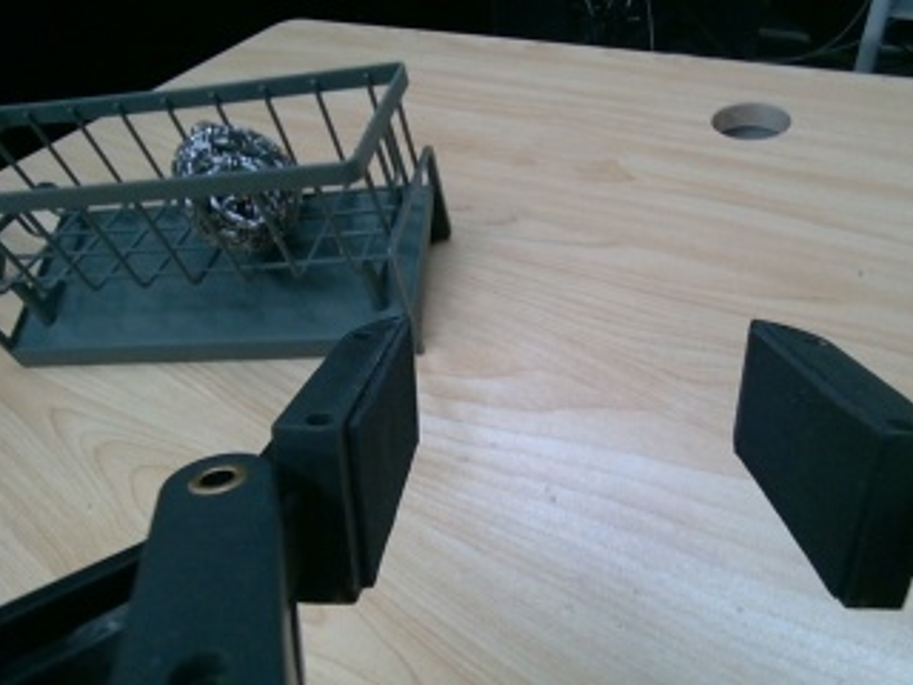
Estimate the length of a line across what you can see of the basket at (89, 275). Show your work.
True size ≈ 13.5 cm
Opposite edges: (171, 91), (201, 358)
Size in the image = √((201 − 171)² + (358 − 91)²) = 269 px
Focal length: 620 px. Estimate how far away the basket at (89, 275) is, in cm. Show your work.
Distance = focal length × true size / size in the image = 620 × 13.5 / 269 = 31.1 cm
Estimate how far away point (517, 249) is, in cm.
34.6
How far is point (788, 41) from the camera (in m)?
1.95
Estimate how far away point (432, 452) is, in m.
0.26
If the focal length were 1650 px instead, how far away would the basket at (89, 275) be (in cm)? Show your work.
Distance = focal length × true size / size in the image = 1650 × 13.5 / 269 = 82.8 cm
